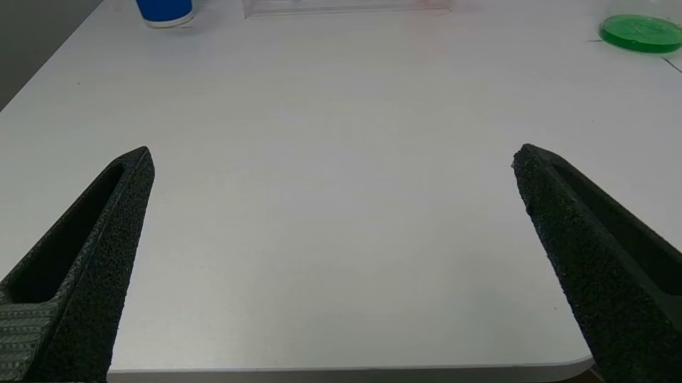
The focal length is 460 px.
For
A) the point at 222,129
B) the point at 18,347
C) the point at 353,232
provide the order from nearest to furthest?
the point at 18,347
the point at 353,232
the point at 222,129

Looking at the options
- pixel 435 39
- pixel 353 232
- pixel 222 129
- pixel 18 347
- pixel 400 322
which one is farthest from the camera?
pixel 435 39

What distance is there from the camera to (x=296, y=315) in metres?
0.238

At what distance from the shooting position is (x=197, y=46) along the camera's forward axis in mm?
467

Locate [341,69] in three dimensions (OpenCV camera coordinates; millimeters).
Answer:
(0, -114, 428)

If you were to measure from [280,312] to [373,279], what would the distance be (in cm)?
5.4

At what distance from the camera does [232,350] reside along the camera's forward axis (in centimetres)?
22.3

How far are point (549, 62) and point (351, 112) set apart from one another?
7.87 inches

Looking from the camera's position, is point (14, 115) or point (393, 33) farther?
point (393, 33)

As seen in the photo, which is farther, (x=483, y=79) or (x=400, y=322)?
(x=483, y=79)

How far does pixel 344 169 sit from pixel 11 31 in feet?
2.555

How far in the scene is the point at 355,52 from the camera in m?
0.452

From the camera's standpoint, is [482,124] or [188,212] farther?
[482,124]

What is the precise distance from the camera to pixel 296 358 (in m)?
0.221

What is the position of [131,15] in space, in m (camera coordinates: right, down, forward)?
(-0.256, -0.215, 0.533)

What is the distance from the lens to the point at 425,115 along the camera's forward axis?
1.218ft

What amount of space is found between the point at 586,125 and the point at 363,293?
23.2cm

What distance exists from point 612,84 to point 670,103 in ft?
0.141

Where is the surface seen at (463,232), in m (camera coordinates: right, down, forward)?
(0.072, 0.024, 0.281)

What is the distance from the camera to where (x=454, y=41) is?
469 millimetres

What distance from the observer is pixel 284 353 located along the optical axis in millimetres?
223

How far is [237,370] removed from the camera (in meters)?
0.216

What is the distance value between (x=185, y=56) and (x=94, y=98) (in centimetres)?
10.2
